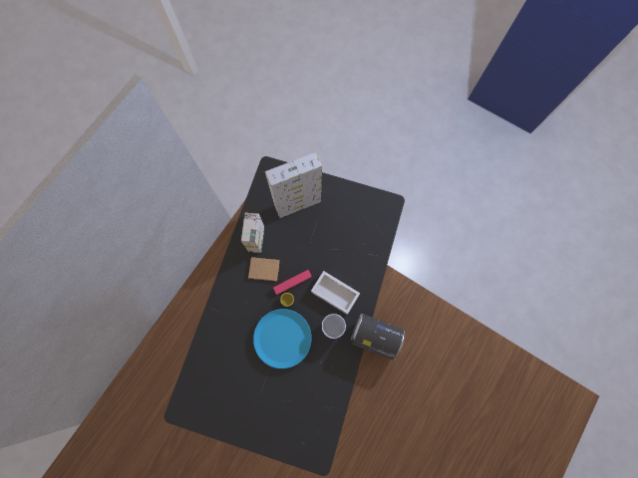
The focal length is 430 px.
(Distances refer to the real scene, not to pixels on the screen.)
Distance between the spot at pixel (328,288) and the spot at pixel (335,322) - 8.4 cm
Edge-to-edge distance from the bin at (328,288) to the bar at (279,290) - 1.9 cm
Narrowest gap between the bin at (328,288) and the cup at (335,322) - 1.7 cm
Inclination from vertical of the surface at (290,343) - 90°
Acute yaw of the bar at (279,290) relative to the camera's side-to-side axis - 27°
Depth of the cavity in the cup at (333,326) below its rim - 4.6 cm
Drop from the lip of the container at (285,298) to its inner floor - 1.4 cm
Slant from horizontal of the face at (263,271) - 0°
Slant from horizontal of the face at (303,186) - 90°
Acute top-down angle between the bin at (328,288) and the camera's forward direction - 59°
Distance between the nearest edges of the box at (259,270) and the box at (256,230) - 1.5 cm
